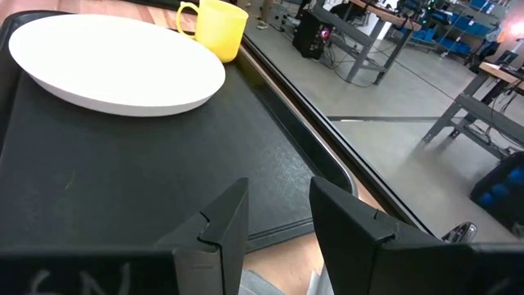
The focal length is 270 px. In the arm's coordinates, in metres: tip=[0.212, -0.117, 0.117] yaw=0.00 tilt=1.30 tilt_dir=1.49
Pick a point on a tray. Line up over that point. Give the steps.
Tray: at (164, 171)
Going straight down, the gripper lands: below the picture
Offset right in the picture ≈ -0.075 m
Offset up in the picture ≈ 0.123 m
Picture right, in the arm's axes = (cos(yaw), sin(yaw)) = (cos(0.00), sin(0.00)) = (1.000, 0.000)
Picture up, in the arm's axes = (-sin(yaw), cos(yaw)) = (0.000, 1.000)
Move = offset right * picture right + offset up * picture up = -0.075 * (1.000, 0.000) + 0.123 * (0.000, 1.000) = (-0.075, 0.123) m
Target = tip + move = (0.212, -0.117) + (-0.075, 0.123) = (0.137, 0.006) m
Length of the move = sqrt((-0.075)^2 + 0.123^2) = 0.144 m
Lined up before the move (within 0.02 m)? 0.144 >= 0.02, so no
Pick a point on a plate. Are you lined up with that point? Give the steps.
Plate: at (115, 53)
Going straight down, the gripper lands: below the picture
Offset right in the picture ≈ -0.207 m
Offset up in the picture ≈ 0.327 m
Picture right, in the arm's axes = (cos(yaw), sin(yaw)) = (cos(0.00), sin(0.00)) = (1.000, 0.000)
Picture up, in the arm's axes = (-sin(yaw), cos(yaw)) = (0.000, 1.000)
Move = offset right * picture right + offset up * picture up = -0.207 * (1.000, 0.000) + 0.327 * (0.000, 1.000) = (-0.207, 0.327) m
Target = tip + move = (0.212, -0.117) + (-0.207, 0.327) = (0.005, 0.210) m
Length of the move = sqrt((-0.207)^2 + 0.327^2) = 0.387 m
Lined up (within 0.02 m)? 0.387 >= 0.02, so no
